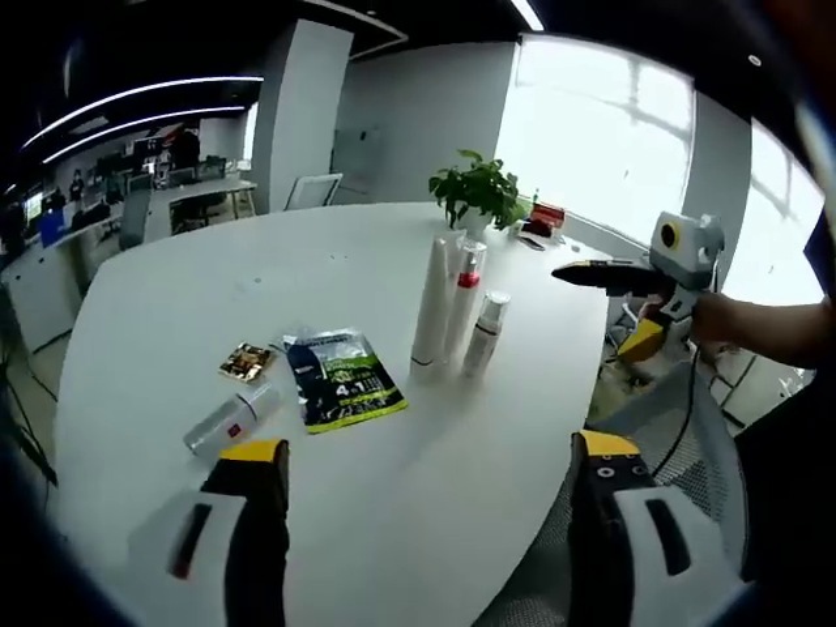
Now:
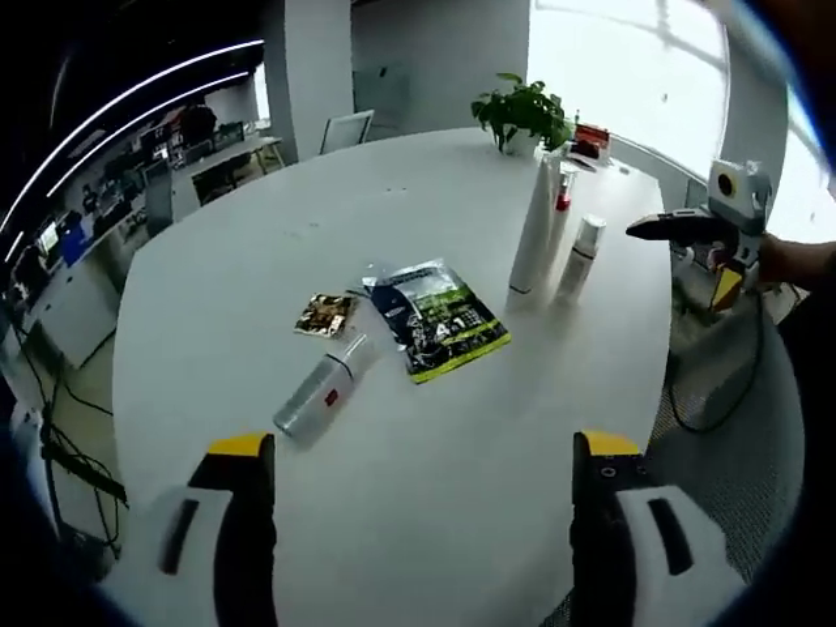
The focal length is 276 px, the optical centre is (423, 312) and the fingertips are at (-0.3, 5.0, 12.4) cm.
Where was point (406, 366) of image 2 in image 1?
[304, 417]
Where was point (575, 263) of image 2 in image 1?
[478, 338]
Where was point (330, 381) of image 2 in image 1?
[235, 417]
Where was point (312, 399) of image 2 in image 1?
[218, 428]
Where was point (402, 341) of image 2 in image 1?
[305, 395]
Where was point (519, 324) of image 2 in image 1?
[419, 393]
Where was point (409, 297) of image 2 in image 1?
[320, 358]
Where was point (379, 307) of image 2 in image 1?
[292, 363]
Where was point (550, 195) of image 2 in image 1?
[446, 272]
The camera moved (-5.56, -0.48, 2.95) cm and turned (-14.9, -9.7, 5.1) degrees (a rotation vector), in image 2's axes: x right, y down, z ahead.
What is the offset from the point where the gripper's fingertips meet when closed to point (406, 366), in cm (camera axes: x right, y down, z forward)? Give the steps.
Match in image 1: (304, 417)
Lens distortion: too large to triangulate
Depth by eye ≈ 26.7 cm
Right of the camera = (x − centre x) × depth / focal length = (406 − 423) × 26.7 / 276 = -1.6 cm
Down from the camera = (y − centre y) × depth / focal length = (366 − 312) × 26.7 / 276 = 5.2 cm
Offset = (right, down, depth) − fingertips = (-1.6, 5.2, 26.7) − (-0.3, 5.0, 12.4) = (-1.3, 0.2, 14.3) cm
Between the fingers? no
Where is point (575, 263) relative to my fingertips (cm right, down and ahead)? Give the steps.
Match in image 1: (478, 338)
Lens distortion: too large to triangulate
Depth by eye ≈ 27.8 cm
Right of the camera ≈ 17.5 cm
Down from the camera ≈ -5.6 cm
Offset = (right, down, depth) − fingertips = (17.5, -5.6, 27.8) − (-0.3, 5.0, 12.4) = (17.8, -10.6, 15.4) cm
Between the fingers? no
